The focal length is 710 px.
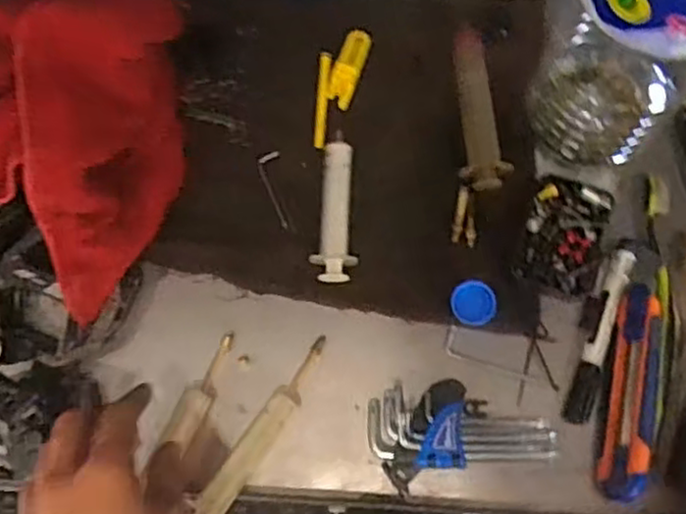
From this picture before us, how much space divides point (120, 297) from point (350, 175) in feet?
0.647

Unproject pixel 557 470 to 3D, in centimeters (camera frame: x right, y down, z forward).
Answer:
(15.1, 15.0, 49.4)

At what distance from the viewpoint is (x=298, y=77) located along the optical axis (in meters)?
0.579

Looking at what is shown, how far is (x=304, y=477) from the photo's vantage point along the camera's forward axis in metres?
0.510

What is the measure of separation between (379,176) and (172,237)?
16.9 centimetres

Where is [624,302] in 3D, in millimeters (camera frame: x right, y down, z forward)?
(204, 33, 506)

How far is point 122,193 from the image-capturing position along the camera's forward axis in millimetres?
537

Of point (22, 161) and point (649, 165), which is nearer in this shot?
point (22, 161)

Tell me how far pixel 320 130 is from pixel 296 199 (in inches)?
2.34

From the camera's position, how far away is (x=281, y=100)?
57.7 centimetres

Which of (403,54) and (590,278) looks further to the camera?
(403,54)

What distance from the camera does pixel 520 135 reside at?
555 mm

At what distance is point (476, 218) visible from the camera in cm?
54.0

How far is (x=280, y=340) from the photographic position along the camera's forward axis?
537 mm

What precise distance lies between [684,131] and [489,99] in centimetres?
15.4

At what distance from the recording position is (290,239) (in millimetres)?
554

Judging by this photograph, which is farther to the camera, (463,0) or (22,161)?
(463,0)

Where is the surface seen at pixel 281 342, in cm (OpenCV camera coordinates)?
(-4.6, 6.4, 53.6)

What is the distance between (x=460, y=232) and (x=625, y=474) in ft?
0.674

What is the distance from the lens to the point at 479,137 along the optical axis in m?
0.550
